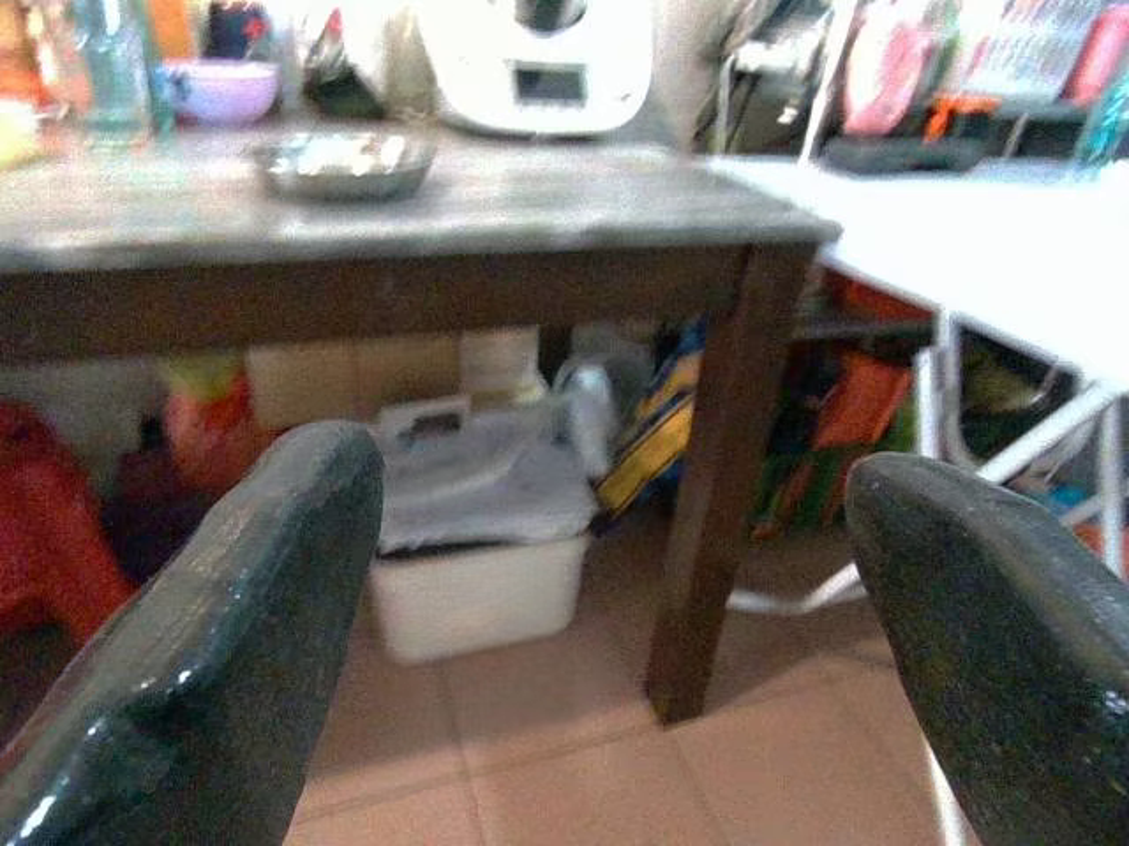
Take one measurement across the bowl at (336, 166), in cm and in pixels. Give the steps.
Real size ≈ 13.7 cm
Endpoints: (258, 166), (429, 166)
Apparent size = 429 - 258 = 171 px
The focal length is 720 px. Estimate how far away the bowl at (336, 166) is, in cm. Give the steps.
Depth = focal length × real size / apparent size = 720 × 13.7 / 171 = 57.7 cm
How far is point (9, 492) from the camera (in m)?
0.647
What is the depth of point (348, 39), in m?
0.975
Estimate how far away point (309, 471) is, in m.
0.080
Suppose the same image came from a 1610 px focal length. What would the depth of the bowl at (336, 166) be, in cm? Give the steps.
Depth = focal length × real size / apparent size = 1610 × 13.7 / 171 = 129.0 cm
